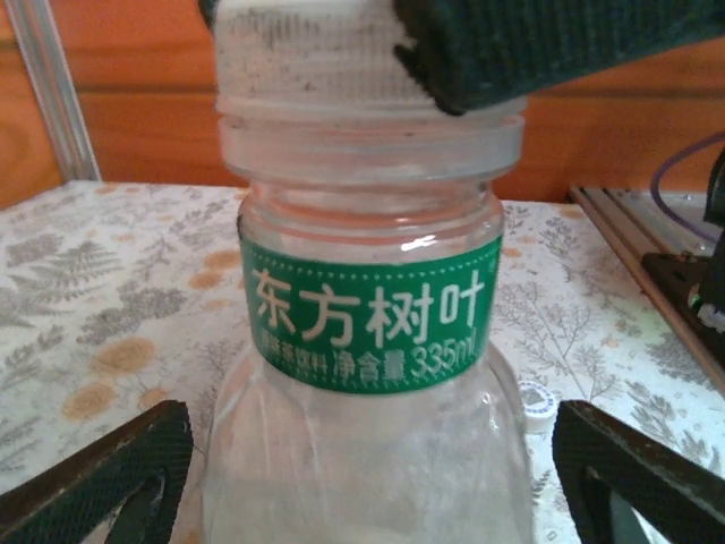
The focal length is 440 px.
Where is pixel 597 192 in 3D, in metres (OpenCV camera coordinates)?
(0.309, -0.104, 0.579)

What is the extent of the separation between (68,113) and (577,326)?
72.0 centimetres

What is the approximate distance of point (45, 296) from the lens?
1.211 ft

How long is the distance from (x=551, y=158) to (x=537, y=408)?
433 millimetres

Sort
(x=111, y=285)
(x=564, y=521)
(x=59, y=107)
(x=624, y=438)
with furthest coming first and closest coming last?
(x=59, y=107) → (x=111, y=285) → (x=564, y=521) → (x=624, y=438)

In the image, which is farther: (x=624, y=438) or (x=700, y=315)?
(x=700, y=315)

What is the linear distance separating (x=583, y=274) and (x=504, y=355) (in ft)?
0.49

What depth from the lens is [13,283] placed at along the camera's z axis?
386mm

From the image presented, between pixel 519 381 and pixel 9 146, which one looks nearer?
pixel 519 381

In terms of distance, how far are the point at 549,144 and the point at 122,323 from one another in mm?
530

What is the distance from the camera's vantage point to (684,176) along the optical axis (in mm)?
577

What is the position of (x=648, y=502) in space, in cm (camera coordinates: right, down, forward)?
(4.4, 3.6, 6.8)

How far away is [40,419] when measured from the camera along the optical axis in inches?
9.96

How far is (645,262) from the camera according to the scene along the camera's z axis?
15.65 inches

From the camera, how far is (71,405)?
262 mm

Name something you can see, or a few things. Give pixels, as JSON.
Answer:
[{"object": "clear bottle", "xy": [368, 453]}, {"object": "small pale ring", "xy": [540, 405]}]

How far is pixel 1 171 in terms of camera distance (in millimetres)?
583

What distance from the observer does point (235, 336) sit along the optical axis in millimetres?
321
